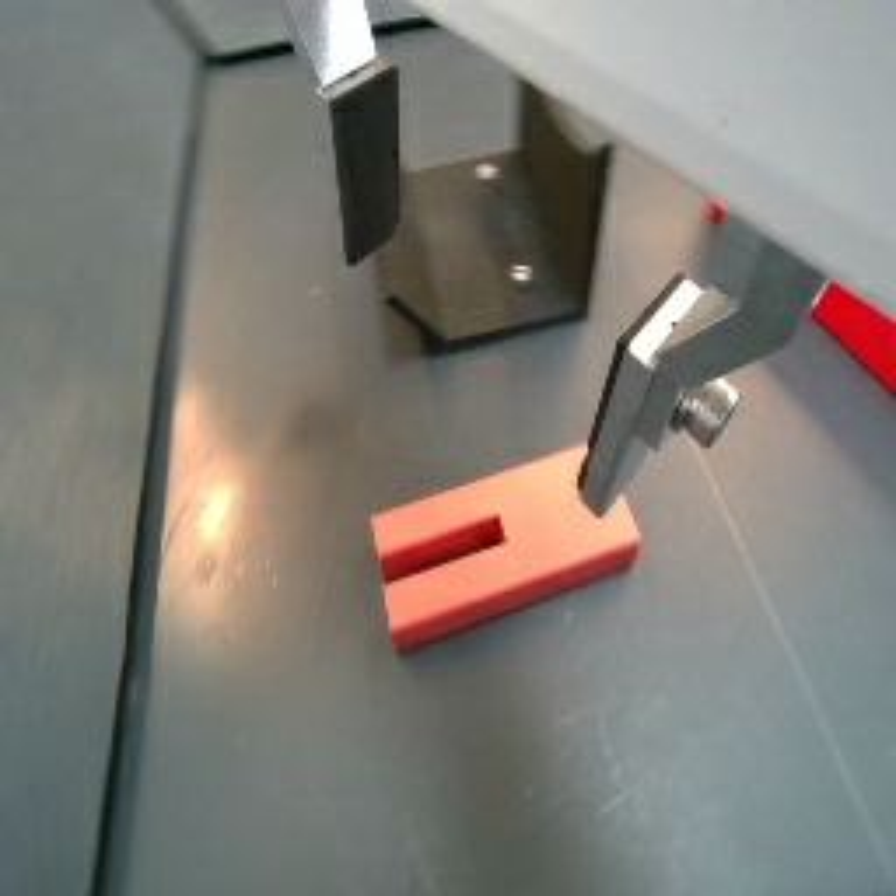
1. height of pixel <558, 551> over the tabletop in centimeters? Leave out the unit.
1.5
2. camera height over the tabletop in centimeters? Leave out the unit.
20.5
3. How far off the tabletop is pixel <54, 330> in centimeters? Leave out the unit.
4.2
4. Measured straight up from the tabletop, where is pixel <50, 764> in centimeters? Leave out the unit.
2.2
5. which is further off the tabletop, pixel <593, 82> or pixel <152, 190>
pixel <593, 82>
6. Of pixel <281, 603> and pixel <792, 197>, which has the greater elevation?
pixel <792, 197>
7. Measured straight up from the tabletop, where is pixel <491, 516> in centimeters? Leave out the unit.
1.5
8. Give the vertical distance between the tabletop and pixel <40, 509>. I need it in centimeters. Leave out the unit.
3.5
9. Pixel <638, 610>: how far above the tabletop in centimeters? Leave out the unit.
0.0
